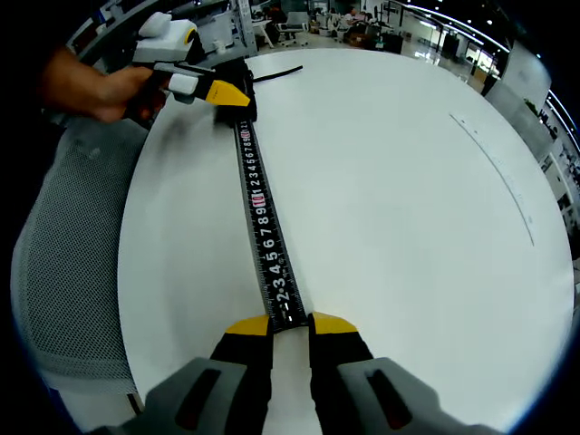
[request] Edge to edge, how wide is the tape measure at (281, 294)? Round it.
[reply] 2 cm
